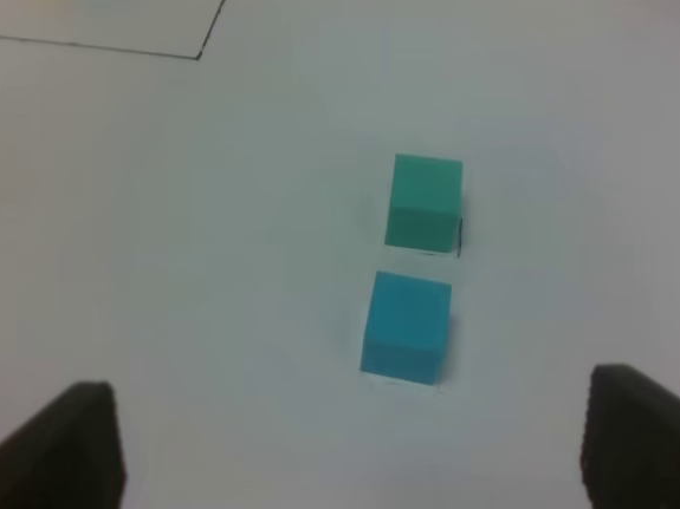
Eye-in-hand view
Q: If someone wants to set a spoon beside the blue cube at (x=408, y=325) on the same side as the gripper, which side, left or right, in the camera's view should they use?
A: left
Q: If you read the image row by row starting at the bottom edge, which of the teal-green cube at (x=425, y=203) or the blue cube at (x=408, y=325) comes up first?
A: the blue cube
